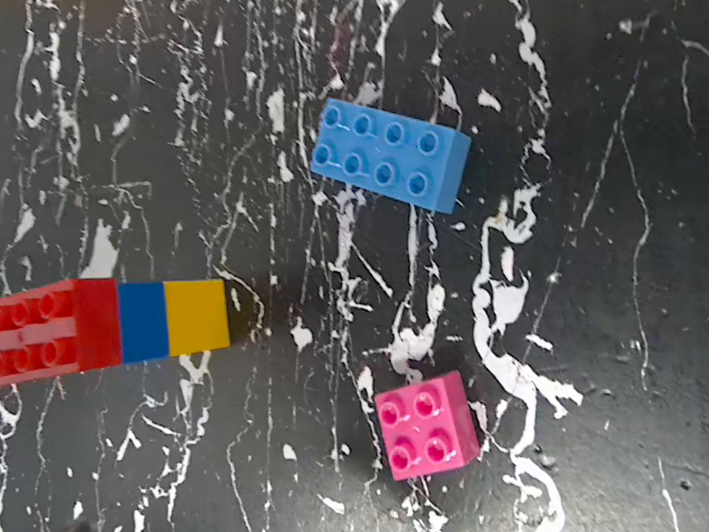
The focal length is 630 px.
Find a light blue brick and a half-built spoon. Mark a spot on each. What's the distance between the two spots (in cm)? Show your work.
Light blue brick: pixel (388, 154), depth ≈ 26.1 cm
Half-built spoon: pixel (106, 329), depth ≈ 23.9 cm
Difference across the image ≈ 12.4 cm
Depth difference = 26.1 − 23.9 = 2.2 cm
Straight-line distance = √(difference across the image² + depth difference²) = √(12.4² + 2.2²) = 12.6 cm
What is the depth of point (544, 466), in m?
0.24
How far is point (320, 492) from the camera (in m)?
0.28
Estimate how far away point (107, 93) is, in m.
0.37
